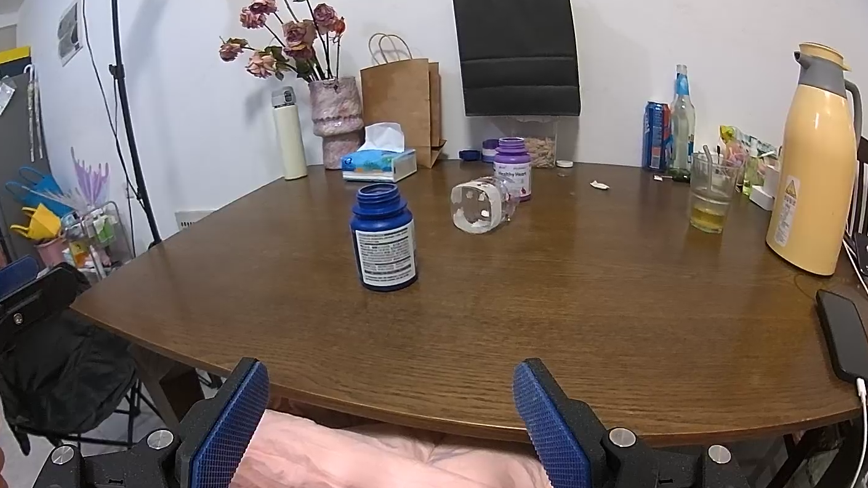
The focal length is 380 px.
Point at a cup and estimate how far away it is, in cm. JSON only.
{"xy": [703, 208], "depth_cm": 41.2}
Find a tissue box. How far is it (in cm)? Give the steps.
Position in the image: (371, 164)
Endpoints: (341, 166), (416, 164)
Size in pixels = √((416 - 341)² + (166 - 164)²) = 75 px
True size ≈ 16.1 cm
Depth = focal length × true size / size in pixels = 380 × 16.1 / 75 = 81.6 cm
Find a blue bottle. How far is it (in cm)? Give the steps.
Position in the image: (381, 225)
Endpoints: (352, 242), (414, 232)
Size in pixels = √((414 - 352)² + (242 - 232)²) = 63 px
True size ≈ 6.0 cm
Depth = focal length × true size / size in pixels = 380 × 6.0 / 63 = 36.2 cm
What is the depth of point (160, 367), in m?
0.487
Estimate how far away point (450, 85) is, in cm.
85.6
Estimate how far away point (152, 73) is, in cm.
114.1
